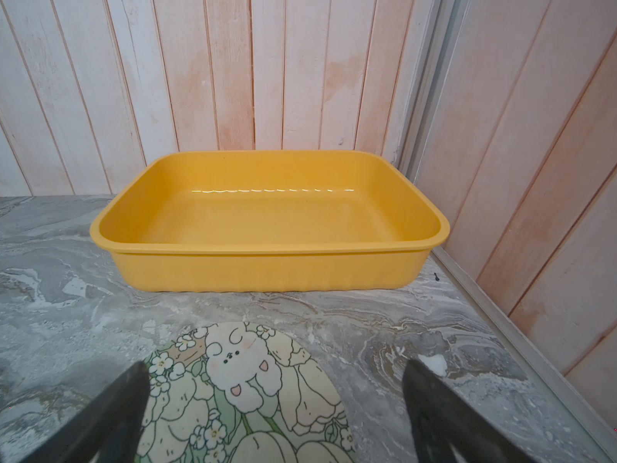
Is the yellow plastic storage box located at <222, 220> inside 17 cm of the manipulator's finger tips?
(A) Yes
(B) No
(B) No
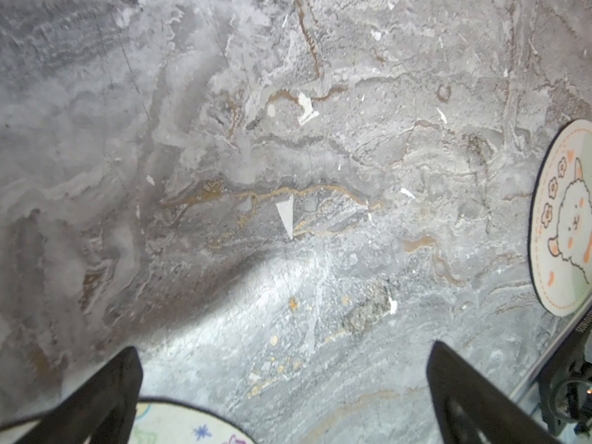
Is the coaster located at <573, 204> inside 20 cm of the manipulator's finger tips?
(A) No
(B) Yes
(A) No
